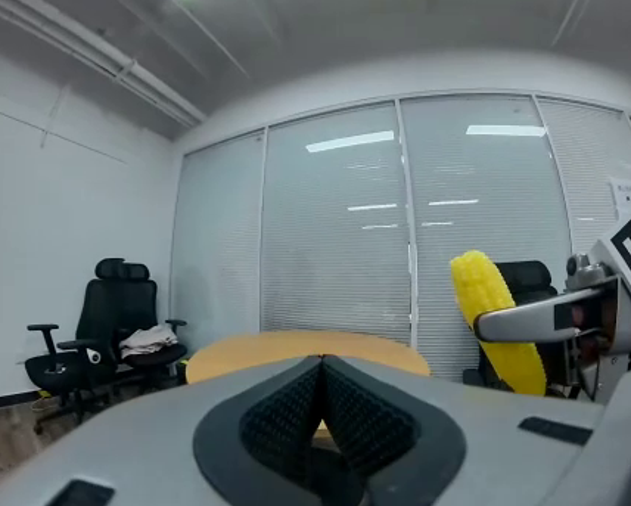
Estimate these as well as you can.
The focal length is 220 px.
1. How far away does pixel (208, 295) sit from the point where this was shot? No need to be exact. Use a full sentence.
The estimated depth of pixel (208, 295) from the camera is 185 cm.
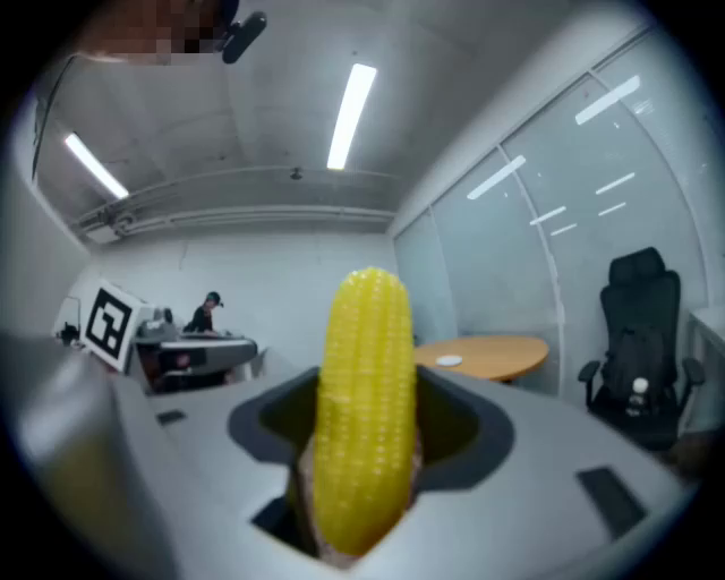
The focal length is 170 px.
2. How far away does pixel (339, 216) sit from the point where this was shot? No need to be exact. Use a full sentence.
The estimated depth of pixel (339, 216) from the camera is 268 cm.
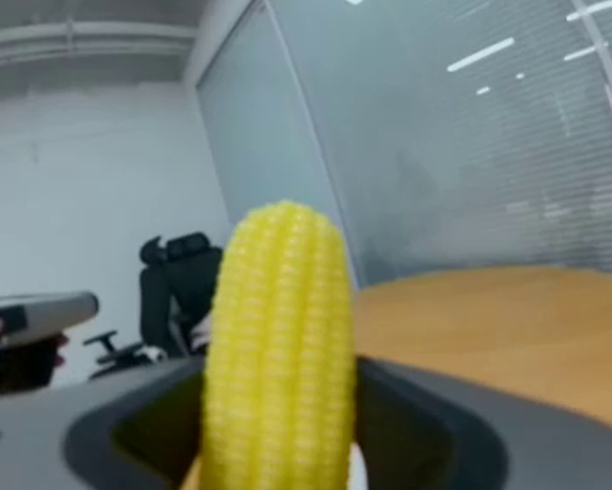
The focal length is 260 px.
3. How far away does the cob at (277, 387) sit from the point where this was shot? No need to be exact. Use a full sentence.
The estimated depth of the cob at (277, 387) from the camera is 9 cm.
